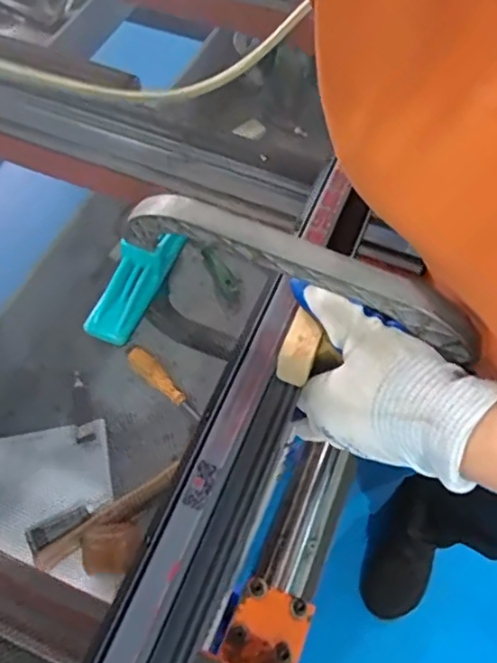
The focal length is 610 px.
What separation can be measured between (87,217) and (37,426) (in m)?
0.316

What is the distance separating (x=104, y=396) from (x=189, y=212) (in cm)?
56.2

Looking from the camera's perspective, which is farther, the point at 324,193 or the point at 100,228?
the point at 100,228

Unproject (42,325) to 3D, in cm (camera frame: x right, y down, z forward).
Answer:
(-28.6, -0.8, 85.2)

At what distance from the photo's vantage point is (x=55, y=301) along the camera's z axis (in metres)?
0.867

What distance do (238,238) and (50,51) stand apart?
37.83 inches

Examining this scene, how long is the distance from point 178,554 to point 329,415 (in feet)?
0.372

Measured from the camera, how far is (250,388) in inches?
13.72

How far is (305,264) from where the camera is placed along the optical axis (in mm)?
326

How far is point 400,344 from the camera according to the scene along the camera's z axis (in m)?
0.325

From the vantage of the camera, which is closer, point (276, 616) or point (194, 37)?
point (276, 616)

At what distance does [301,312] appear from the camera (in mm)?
367

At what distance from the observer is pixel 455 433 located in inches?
11.58

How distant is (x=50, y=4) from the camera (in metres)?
1.300

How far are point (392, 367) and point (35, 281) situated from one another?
0.640 metres

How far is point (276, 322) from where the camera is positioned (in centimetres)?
36.9

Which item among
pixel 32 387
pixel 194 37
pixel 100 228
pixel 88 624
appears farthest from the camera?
pixel 194 37

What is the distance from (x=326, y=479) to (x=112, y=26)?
3.612 ft

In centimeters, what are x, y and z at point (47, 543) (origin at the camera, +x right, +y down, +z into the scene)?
(-24.2, 25.4, 74.3)

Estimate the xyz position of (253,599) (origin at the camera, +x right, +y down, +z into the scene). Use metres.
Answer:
(0.004, 0.183, 0.421)

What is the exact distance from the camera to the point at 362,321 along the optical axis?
33.8cm

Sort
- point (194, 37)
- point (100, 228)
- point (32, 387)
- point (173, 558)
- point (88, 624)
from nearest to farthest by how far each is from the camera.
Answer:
point (173, 558)
point (88, 624)
point (32, 387)
point (100, 228)
point (194, 37)

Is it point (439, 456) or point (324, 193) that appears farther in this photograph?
point (324, 193)
